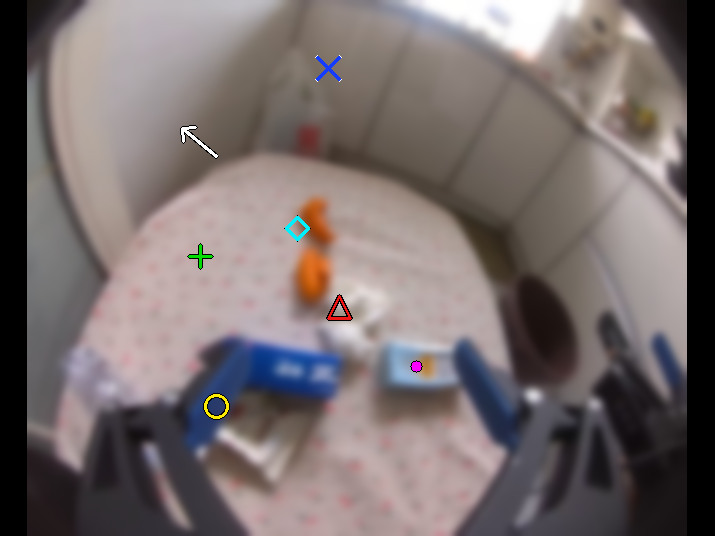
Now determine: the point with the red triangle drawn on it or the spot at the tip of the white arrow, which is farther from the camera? the spot at the tip of the white arrow
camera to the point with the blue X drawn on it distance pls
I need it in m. 0.709 m
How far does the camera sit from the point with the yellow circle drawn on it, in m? 0.070 m
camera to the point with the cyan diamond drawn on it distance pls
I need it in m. 0.381 m
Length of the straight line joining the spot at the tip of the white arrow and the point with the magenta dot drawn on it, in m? 0.643 m
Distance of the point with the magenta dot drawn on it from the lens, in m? 0.263 m
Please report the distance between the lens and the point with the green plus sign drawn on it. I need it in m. 0.298 m
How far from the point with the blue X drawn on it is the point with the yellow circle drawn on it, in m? 1.027 m
